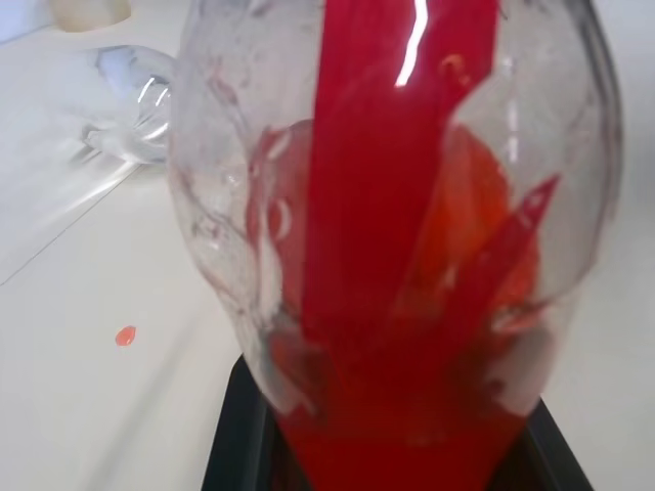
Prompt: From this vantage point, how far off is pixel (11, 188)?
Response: 274 mm.

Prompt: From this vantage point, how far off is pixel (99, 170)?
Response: 279 mm.

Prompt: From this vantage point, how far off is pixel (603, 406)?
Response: 138 mm.

